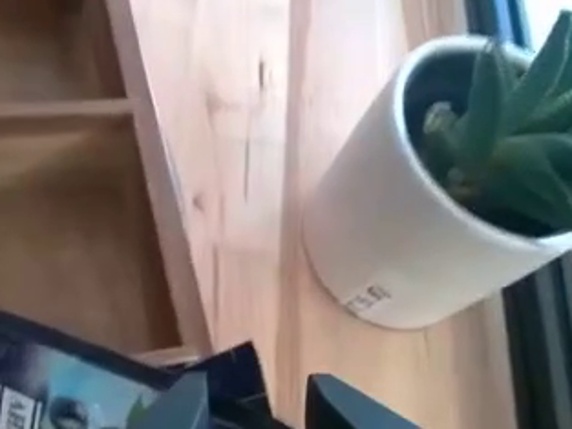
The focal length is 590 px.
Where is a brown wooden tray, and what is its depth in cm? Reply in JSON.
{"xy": [10, 167], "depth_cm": 19.1}
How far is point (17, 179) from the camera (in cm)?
19.7
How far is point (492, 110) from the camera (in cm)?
16.4
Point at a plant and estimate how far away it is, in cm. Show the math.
Position in the image: (446, 167)
Edge pixels: (522, 235), (546, 39)
Span in the image = √((546 − 522)² + (235 − 39)²) = 197 px
True span ≈ 5.5 cm
Depth = focal length × true span / span in the image = 590 × 5.5 / 197 = 16.5 cm
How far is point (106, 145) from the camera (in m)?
0.183
